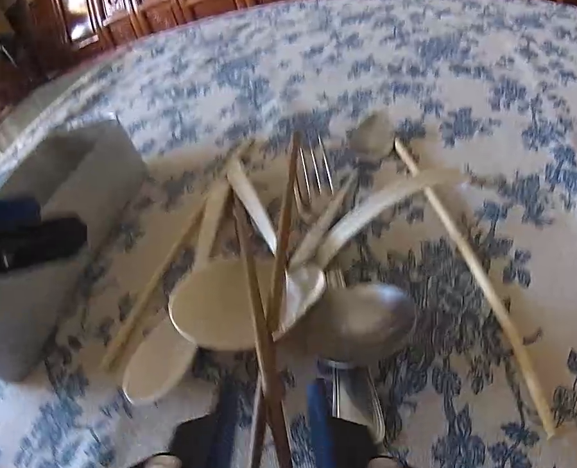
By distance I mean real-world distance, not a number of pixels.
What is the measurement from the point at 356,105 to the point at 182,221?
6.35 inches

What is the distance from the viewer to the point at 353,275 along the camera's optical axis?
0.185 metres

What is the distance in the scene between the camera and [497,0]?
1.556ft

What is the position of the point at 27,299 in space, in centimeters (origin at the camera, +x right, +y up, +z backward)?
(-15.4, -3.3, -19.5)

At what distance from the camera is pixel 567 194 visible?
18.6cm

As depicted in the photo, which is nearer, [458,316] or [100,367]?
[458,316]

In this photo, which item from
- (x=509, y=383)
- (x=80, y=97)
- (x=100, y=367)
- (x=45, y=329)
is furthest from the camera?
(x=80, y=97)

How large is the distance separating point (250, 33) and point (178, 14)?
105.5 centimetres

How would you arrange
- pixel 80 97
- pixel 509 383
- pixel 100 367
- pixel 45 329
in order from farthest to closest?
pixel 80 97 > pixel 45 329 > pixel 100 367 > pixel 509 383

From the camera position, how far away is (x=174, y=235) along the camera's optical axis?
0.242m

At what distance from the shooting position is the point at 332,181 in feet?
0.782

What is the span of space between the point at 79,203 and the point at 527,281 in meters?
0.264

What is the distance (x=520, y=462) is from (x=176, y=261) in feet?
0.663

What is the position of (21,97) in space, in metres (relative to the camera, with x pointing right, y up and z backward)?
(-1.277, 0.729, -1.535)

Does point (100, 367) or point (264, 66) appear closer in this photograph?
point (100, 367)

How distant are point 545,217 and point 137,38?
172.1cm

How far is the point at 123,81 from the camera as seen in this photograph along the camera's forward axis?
1.827 feet

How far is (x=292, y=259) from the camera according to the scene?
17.7cm

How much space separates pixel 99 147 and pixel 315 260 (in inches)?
7.04

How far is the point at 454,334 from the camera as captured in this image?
0.151 m

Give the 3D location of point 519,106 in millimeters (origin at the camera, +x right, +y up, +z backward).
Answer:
(176, 105, -256)

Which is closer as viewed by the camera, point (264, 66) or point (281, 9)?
point (264, 66)

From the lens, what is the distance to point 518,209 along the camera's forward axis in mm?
188
